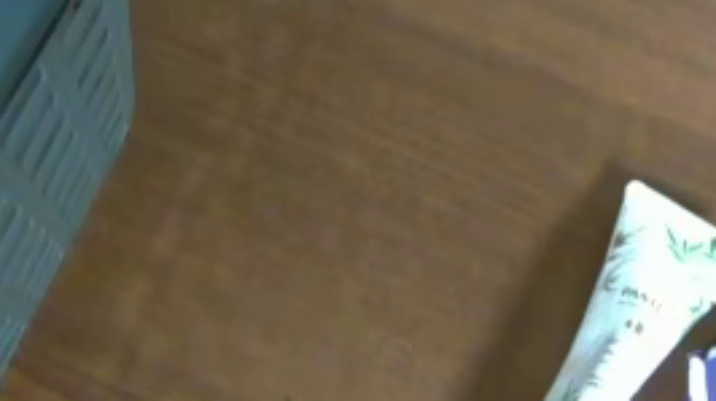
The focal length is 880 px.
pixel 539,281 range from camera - 48.3 cm
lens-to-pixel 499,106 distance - 50.5 cm
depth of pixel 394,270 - 47.7 cm
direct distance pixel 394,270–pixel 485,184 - 7.2 cm
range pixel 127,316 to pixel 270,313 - 7.4 cm
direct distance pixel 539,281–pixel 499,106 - 10.3 cm
